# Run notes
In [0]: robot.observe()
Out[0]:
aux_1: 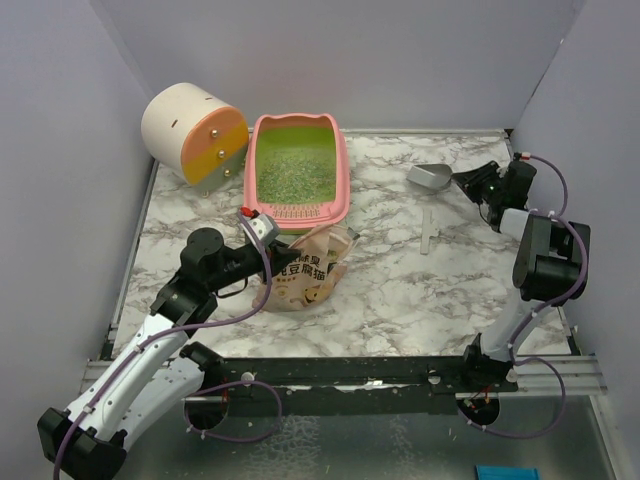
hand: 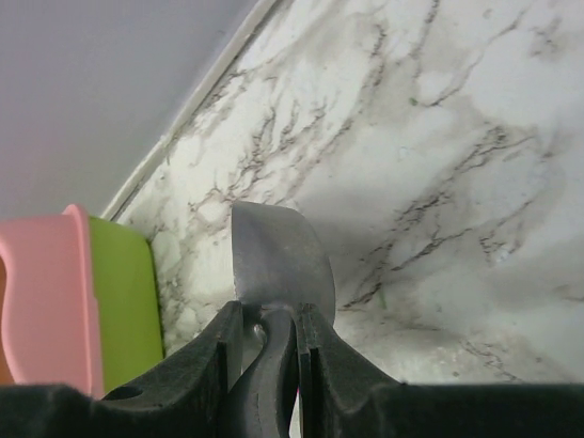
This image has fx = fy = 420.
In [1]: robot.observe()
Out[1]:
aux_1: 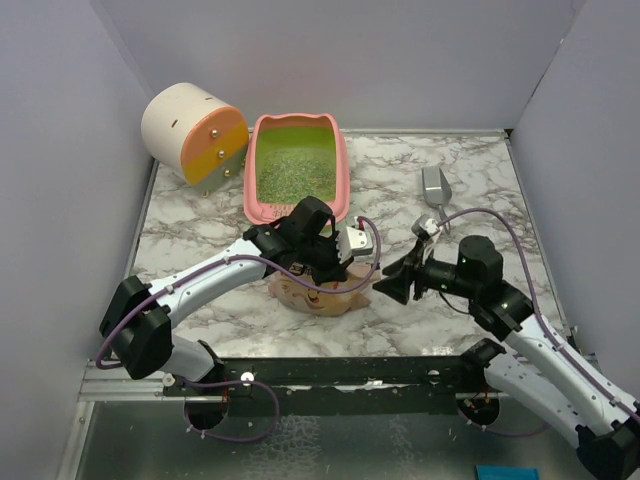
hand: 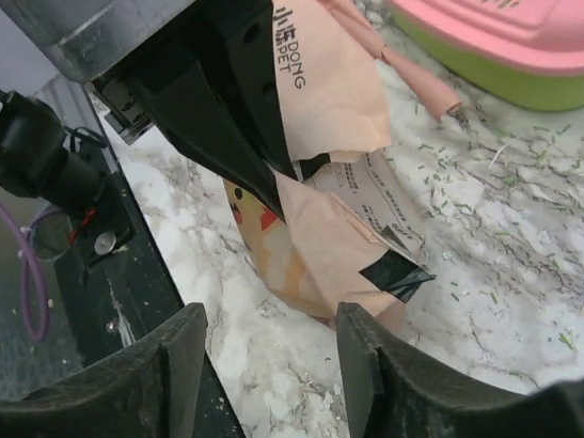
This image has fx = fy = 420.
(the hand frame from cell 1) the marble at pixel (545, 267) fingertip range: 24 cm
